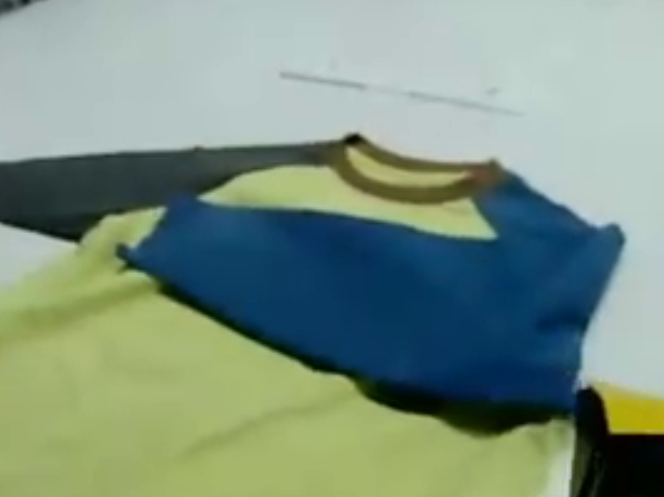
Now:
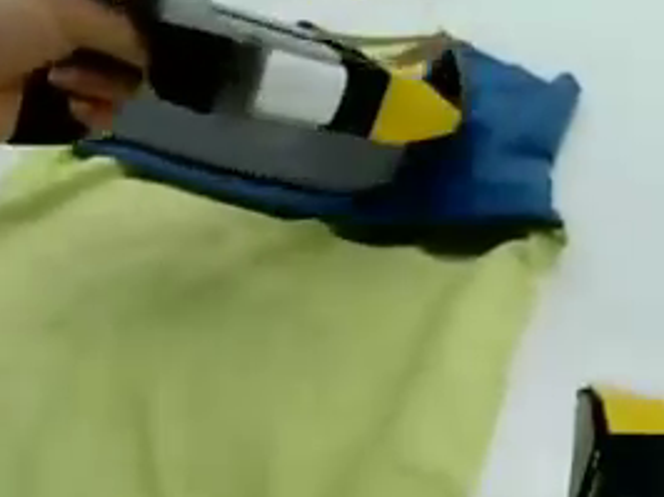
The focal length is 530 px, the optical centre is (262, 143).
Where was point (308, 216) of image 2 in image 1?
[337, 370]
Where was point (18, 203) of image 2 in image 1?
[50, 307]
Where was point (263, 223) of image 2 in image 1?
[292, 370]
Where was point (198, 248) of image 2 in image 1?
[225, 390]
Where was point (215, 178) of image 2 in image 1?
[249, 315]
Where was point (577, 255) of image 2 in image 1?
hidden
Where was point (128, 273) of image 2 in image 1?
[154, 406]
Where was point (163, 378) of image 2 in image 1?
out of view
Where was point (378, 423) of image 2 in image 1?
out of view
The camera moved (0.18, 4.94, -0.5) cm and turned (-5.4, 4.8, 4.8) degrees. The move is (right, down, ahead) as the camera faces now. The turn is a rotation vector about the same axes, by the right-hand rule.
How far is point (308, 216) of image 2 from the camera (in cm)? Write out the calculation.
In image 1: (337, 370)
Lens distortion: too large to triangulate
Estimated depth ~ 25.5 cm
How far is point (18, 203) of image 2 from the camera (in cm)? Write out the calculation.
In image 1: (50, 307)
Lens distortion: too large to triangulate
Estimated depth ~ 31.4 cm
